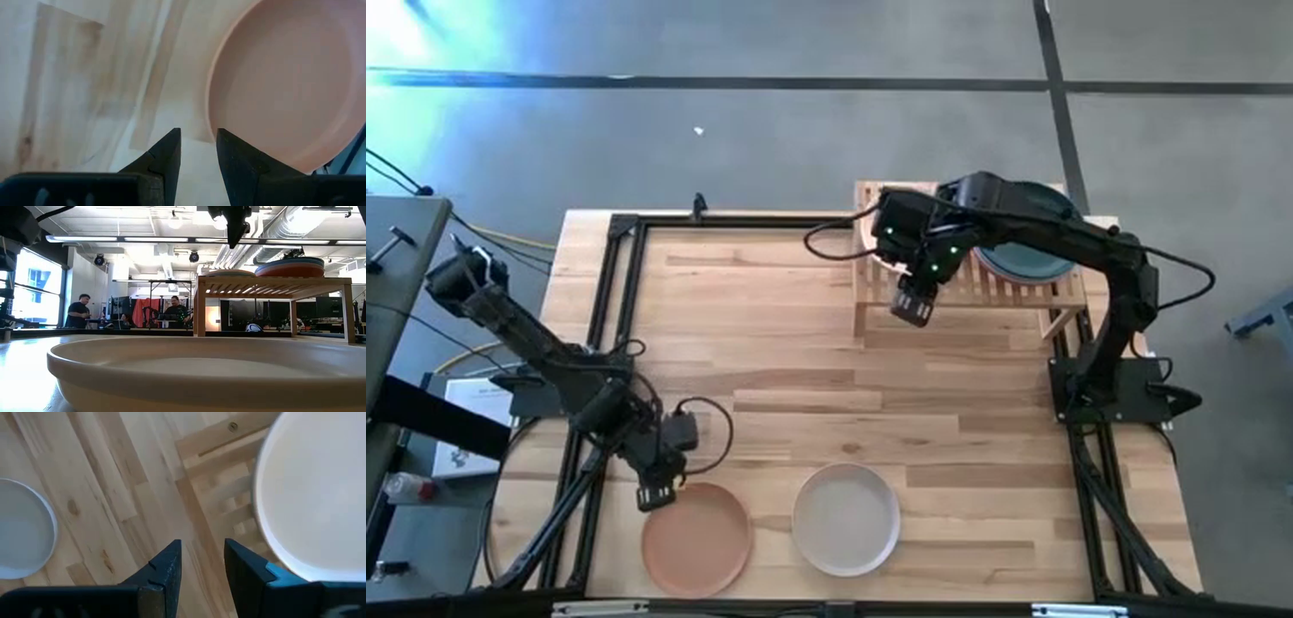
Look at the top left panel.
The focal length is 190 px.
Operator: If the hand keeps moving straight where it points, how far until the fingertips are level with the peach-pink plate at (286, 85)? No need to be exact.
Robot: 9 cm.
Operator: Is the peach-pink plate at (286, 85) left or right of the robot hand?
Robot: Right.
